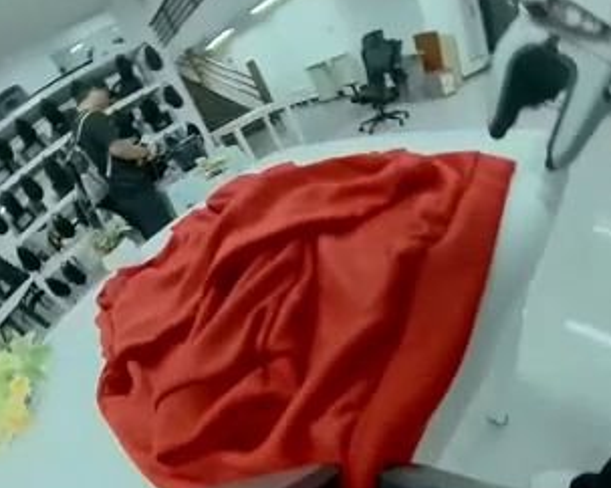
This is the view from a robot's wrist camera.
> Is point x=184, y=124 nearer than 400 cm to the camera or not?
Yes
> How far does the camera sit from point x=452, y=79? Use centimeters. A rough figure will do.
428 cm or so.
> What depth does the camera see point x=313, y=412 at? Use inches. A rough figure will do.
Maybe 6 in.
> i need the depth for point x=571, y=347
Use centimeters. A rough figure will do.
Roughly 77 cm from the viewpoint.
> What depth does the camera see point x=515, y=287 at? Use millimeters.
Around 184 mm.
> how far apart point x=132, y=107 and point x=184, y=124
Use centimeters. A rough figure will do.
That's roughly 51 cm.
